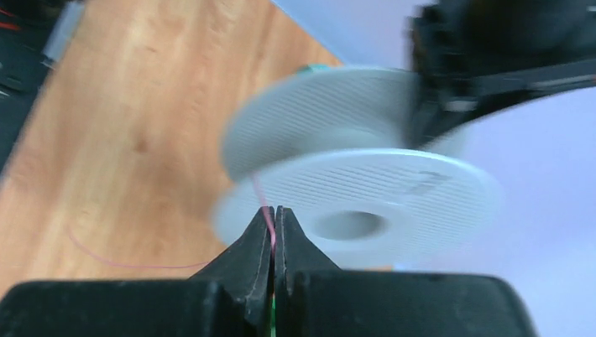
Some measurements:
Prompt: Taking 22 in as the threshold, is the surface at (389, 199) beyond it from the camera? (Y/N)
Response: N

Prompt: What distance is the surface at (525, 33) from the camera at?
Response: 6.9 in

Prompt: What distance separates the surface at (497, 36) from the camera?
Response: 7.2 in

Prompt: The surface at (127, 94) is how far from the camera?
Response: 16.7 in

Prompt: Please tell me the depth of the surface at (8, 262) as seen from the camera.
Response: 12.5 in

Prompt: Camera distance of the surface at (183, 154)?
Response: 18.5 in

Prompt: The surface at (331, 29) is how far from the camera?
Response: 29.9 in

